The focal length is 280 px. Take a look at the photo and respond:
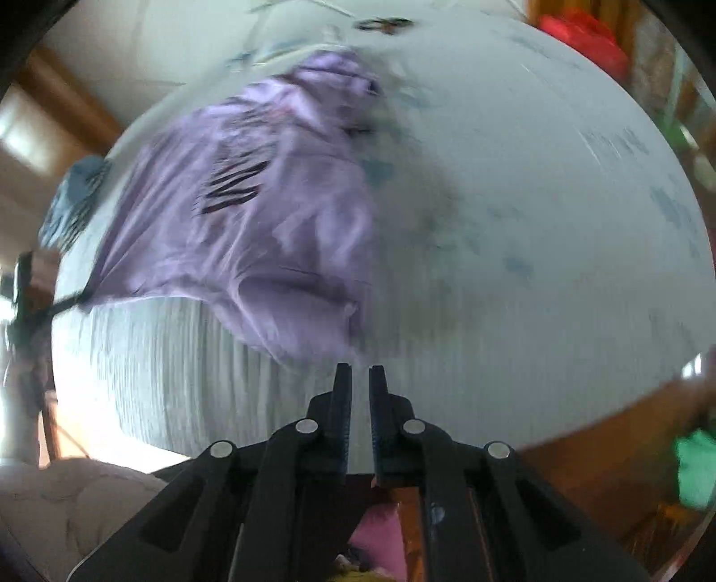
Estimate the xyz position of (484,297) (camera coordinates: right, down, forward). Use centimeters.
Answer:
(10.0, -0.4, 20.1)

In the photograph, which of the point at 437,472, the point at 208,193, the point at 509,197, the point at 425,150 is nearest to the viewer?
the point at 437,472

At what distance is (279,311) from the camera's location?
183 millimetres

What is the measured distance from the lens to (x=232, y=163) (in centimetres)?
29.0

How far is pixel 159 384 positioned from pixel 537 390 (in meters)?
0.377

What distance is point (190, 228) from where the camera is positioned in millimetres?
265

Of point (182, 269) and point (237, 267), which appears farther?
point (182, 269)

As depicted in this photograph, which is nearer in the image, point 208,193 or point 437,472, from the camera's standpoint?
point 437,472

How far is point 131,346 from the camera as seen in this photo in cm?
27.2

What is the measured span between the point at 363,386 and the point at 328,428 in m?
0.129

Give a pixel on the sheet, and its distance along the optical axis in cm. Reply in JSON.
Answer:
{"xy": [514, 223], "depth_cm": 20.9}

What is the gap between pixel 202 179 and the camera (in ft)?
0.977

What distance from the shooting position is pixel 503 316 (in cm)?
19.4

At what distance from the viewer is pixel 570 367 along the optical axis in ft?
0.560

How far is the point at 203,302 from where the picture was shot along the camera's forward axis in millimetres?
256

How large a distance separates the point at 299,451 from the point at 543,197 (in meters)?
0.280

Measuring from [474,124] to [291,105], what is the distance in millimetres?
235

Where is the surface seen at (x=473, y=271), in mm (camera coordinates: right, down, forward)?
(93, -26, 208)
